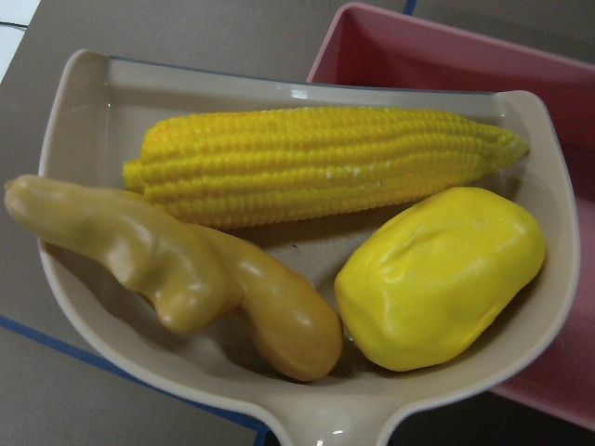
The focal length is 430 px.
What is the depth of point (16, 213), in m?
0.141
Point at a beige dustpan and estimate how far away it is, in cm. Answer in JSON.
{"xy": [85, 103], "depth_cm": 20.3}
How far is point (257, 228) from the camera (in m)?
0.203
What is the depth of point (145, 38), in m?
0.463
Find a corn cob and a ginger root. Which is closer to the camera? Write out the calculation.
Corn cob: at (316, 163), depth ≈ 17.3 cm
Ginger root: at (187, 269), depth ≈ 14.4 cm
Depths: 14.4 < 17.3
Closer: ginger root
